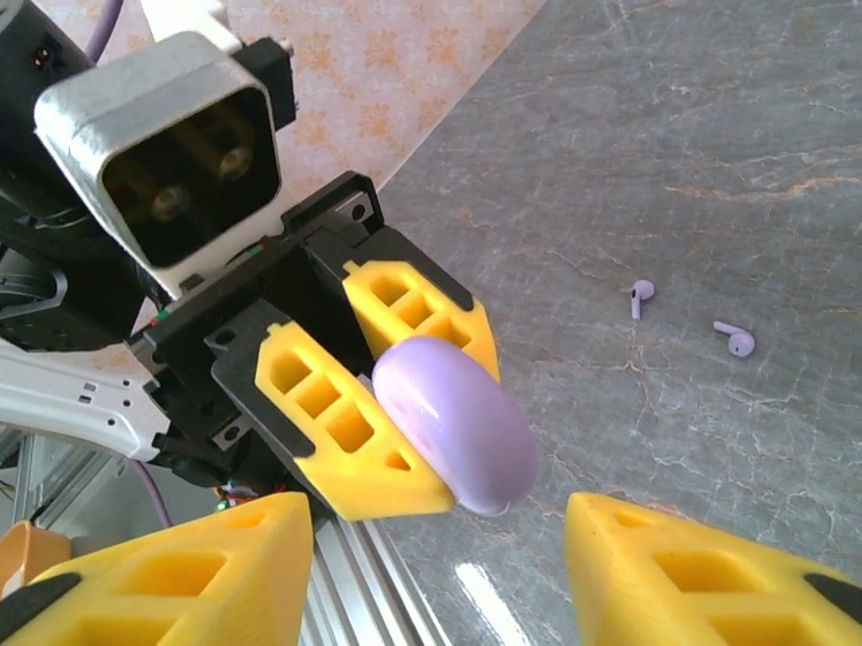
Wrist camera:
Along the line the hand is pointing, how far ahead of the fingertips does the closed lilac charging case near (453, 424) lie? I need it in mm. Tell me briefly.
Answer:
29 millimetres from the fingertips.
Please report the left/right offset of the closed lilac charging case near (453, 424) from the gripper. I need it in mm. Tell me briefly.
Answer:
For the closed lilac charging case near (453, 424): 3 millimetres to the right.
